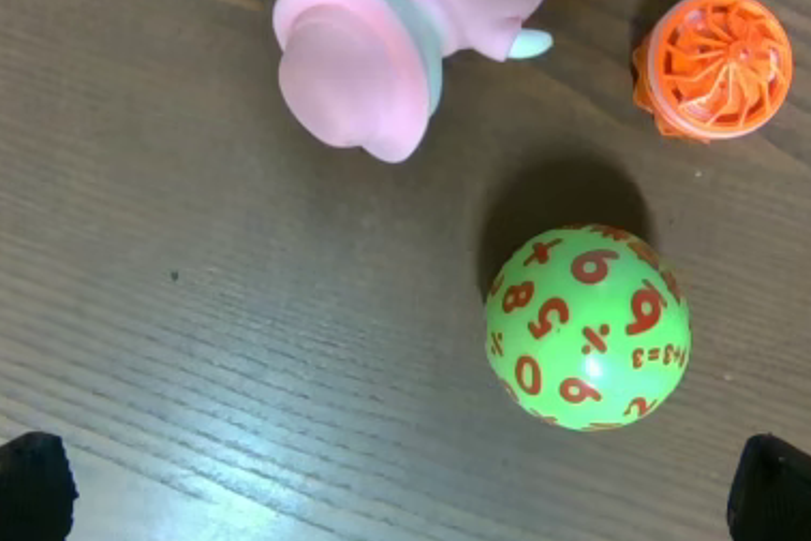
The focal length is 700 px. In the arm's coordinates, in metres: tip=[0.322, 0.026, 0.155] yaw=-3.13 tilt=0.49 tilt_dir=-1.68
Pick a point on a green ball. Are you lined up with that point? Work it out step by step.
Green ball: at (586, 310)
Going straight down, the gripper lands at: (355, 328)
Gap right in the image ≈ 0.065 m
Gap up in the image ≈ 0.013 m
Image right, in the arm's axes = (cos(yaw), sin(yaw)) = (cos(-3.13), sin(-3.13)) = (-1.000, -0.012)
Image up, in the arm's axes = (-sin(yaw), cos(yaw)) = (0.012, -1.000)
Move = gap right × image right + gap up × image up = 0.065 × (-1.000, -0.012) + 0.013 × (0.012, -1.000) = (-0.065, -0.014) m
New position = tip + move = (0.322, 0.026) + (-0.065, -0.014) = (0.257, 0.012) m
Distance to move = √((-0.065)² + (-0.014)²) = 0.066 m
Lined up (within 0.02 m)? 0.066 ≥ 0.02, so no
